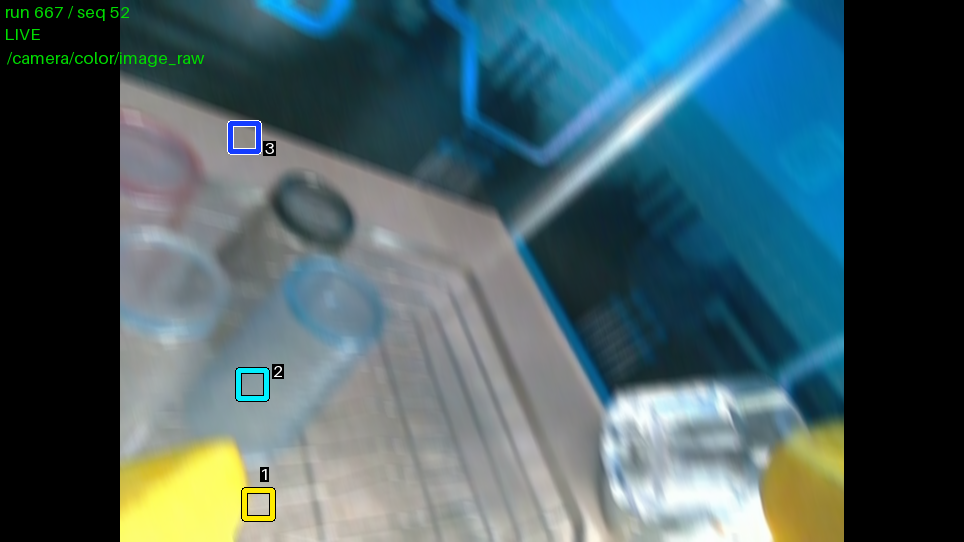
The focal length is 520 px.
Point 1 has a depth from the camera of 369 millimeters.
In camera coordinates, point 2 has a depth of 309 millimeters.
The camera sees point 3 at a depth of 631 millimeters.
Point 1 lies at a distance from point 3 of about 438 millimeters.
